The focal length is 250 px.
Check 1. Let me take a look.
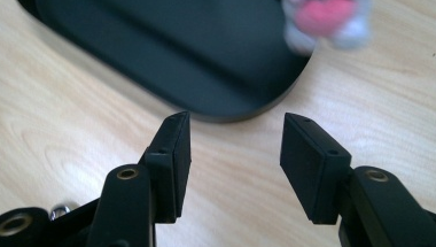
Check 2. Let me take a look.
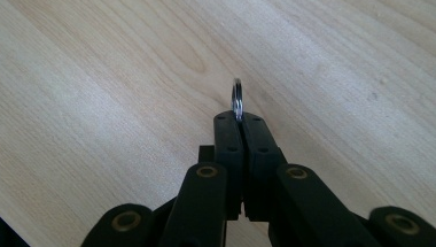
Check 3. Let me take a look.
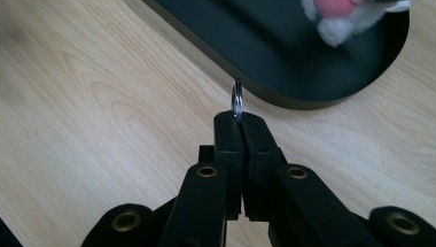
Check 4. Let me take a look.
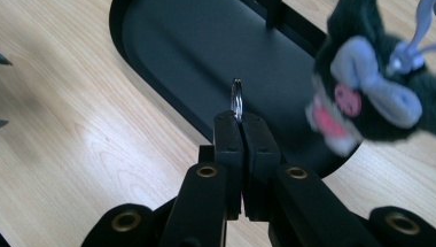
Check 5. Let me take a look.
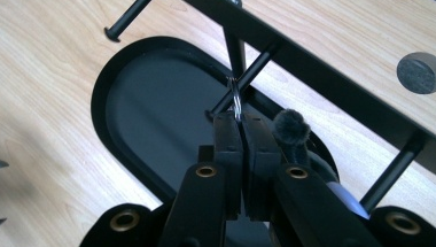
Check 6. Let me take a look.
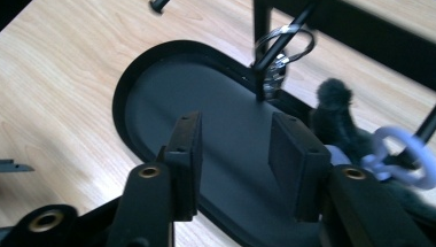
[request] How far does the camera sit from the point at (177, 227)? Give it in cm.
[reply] The camera is separated from the point at (177, 227) by 27.2 centimeters.
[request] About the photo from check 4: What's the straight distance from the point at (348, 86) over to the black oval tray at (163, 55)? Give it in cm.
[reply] Taking depth into account, the point at (348, 86) and the black oval tray at (163, 55) are 20.5 centimeters apart.
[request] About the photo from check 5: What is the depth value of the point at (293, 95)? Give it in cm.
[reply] In camera coordinates, the point at (293, 95) has a depth of 29.0 centimeters.
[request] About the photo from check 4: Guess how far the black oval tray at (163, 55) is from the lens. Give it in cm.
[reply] The range from the camera to the black oval tray at (163, 55) is 28.3 centimeters.
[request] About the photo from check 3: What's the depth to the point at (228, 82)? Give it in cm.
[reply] The picture puts the point at (228, 82) at a depth of 22.7 centimeters.
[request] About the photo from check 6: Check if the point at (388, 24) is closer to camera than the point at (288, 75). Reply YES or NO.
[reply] YES
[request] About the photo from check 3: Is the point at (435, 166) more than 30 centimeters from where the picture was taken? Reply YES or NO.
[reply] NO
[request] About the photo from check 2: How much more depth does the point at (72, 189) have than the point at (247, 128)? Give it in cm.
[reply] Relative to the camera, the point at (72, 189) is deeper than the point at (247, 128) by 4.1 centimeters.
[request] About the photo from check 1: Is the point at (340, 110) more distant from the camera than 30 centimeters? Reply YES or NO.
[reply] NO
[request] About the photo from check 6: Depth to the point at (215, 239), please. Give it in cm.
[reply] The distance between the lens and the point at (215, 239) is 26.3 centimeters.
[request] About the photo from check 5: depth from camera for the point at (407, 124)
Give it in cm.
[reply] The z-distance from the camera to the point at (407, 124) is 8.5 centimeters.
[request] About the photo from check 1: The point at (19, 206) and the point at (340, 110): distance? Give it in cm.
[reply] Going straight from the point at (19, 206) to the point at (340, 110) covers 28.4 centimeters.
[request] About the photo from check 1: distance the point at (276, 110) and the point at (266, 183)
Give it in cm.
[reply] The actual distance between the point at (276, 110) and the point at (266, 183) is close to 6.0 centimeters.
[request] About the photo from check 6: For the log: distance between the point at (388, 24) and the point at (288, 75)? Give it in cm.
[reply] Measured point to point, the point at (388, 24) and the point at (288, 75) are 21.3 centimeters apart.
